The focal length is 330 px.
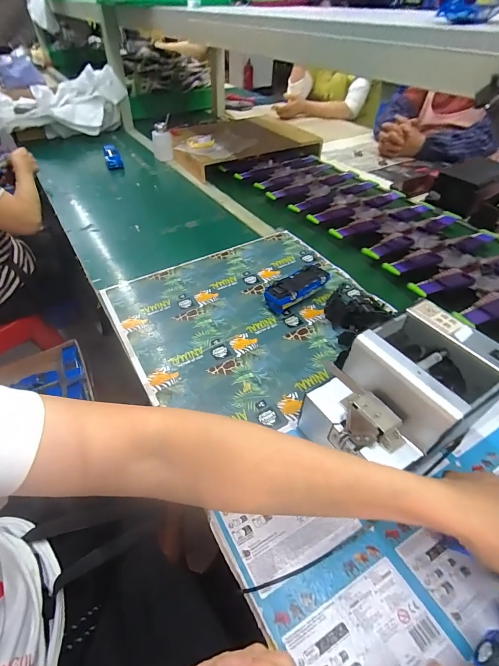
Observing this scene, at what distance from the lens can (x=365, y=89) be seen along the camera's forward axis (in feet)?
5.263

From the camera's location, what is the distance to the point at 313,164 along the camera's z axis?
1.105 metres

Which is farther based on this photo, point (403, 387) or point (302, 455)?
point (403, 387)

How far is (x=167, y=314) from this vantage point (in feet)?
1.982

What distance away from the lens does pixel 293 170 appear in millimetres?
1055

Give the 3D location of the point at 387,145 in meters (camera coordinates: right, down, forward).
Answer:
(0.460, -0.632, 1.182)

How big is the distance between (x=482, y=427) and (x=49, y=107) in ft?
5.530

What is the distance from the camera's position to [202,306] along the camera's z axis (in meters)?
0.623

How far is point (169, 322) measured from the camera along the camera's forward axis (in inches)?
23.32

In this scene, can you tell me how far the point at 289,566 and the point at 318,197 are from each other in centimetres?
85.1

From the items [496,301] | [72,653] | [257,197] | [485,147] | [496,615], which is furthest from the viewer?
[485,147]

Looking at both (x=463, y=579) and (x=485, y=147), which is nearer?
(x=463, y=579)

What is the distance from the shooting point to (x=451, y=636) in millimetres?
301

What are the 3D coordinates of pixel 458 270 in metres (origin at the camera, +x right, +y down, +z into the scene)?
(0.401, -0.119, 0.671)

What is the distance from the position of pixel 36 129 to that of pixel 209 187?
0.845m

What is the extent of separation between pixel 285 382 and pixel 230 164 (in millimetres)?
848

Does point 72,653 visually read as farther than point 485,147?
No

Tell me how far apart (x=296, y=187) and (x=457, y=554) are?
35.18 inches

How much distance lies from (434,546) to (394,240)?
0.597 metres

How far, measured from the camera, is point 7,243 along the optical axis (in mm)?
862

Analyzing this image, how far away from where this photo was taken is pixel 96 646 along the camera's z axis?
399mm

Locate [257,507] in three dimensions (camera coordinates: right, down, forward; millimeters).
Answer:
(6, 148, 272)

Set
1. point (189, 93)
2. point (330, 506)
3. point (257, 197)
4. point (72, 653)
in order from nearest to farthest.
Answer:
1. point (330, 506)
2. point (72, 653)
3. point (257, 197)
4. point (189, 93)
